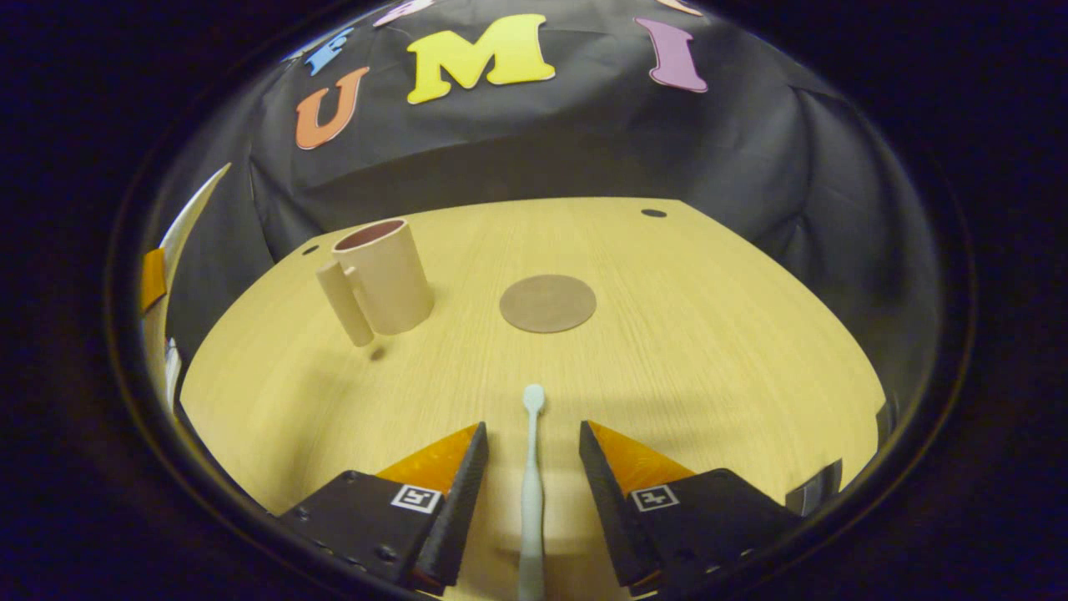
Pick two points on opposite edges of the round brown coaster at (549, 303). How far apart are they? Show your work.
True size ≈ 9.6 cm
Edge pixels: (499, 304), (596, 304)
Apparent size = 596 - 499 = 97 px
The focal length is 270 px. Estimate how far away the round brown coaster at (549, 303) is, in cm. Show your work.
Distance = focal length * true size / apparent size = 270 * 9.6 / 97 = 26.7 cm
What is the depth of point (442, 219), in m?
0.532
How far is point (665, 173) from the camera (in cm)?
50.7
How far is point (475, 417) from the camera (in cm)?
16.0
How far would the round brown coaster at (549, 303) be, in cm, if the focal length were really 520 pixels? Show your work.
Distance = focal length * true size / apparent size = 520 * 9.6 / 97 = 51.5 cm
